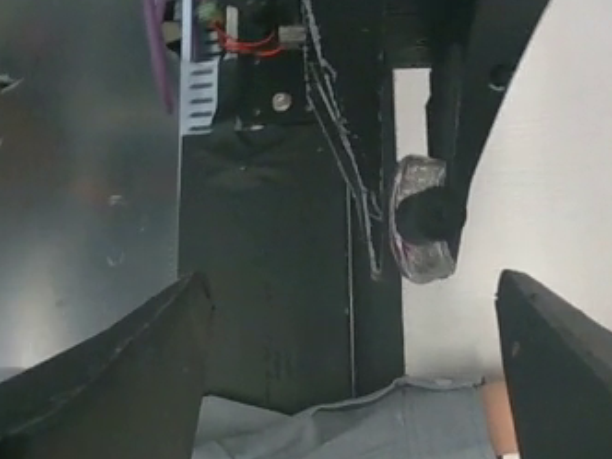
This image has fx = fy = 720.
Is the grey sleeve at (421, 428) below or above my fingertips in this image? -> below
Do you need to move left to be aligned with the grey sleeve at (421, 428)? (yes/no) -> no
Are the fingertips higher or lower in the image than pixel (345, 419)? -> higher
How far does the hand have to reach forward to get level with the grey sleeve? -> approx. 3.6 inches
